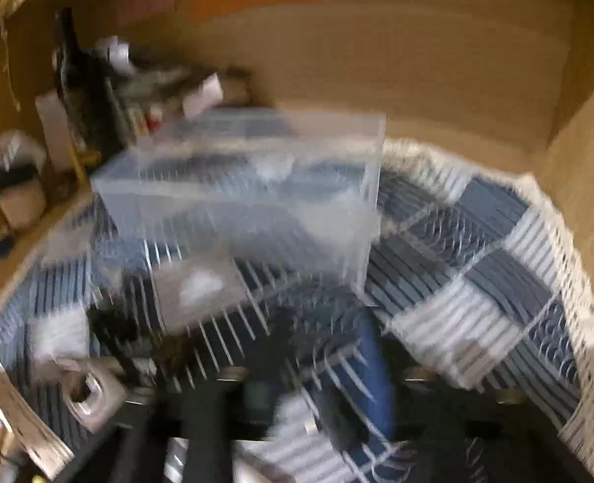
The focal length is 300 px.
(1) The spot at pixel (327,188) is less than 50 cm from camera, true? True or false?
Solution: true
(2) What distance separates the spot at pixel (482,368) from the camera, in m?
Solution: 0.154 m
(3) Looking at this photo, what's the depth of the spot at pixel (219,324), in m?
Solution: 0.204 m
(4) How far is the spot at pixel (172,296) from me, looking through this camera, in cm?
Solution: 22.5 cm
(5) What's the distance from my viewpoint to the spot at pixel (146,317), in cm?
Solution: 21.1 cm
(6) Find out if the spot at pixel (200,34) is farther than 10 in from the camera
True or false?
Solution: true
